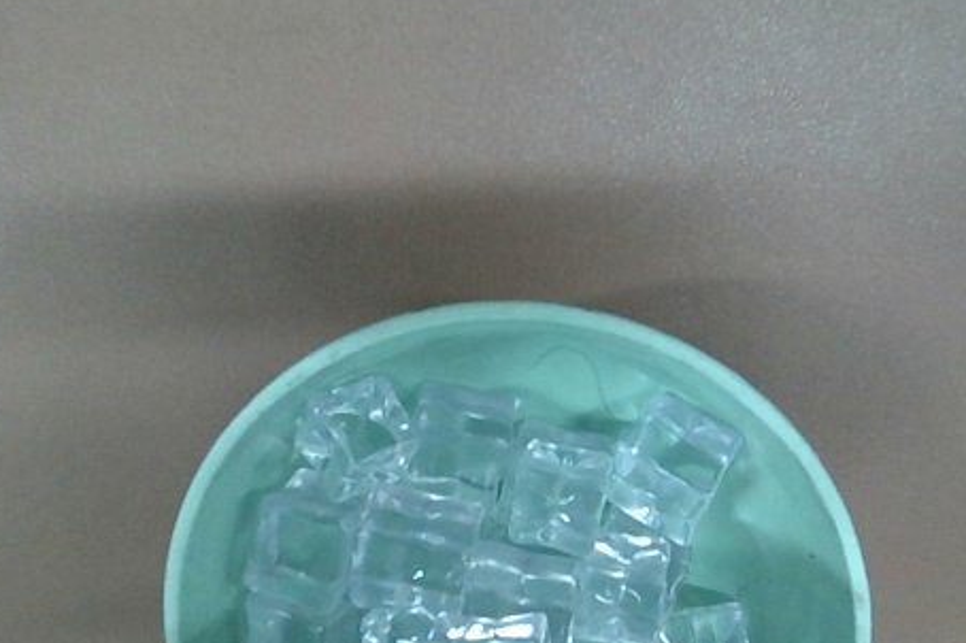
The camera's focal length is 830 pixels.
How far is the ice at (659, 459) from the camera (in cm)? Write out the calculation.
Actual size: about 2.3 cm
Edge pixels: (623, 440), (714, 490)
Apparent size = sqrt((714 - 623)^2 + (490 - 440)^2) = 104 px
Distance from the camera = focal length * actual size / apparent size = 830 * 2.3 / 104 = 18.4 cm
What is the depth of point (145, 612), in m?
0.219
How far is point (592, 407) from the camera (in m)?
0.193
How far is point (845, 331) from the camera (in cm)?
19.4
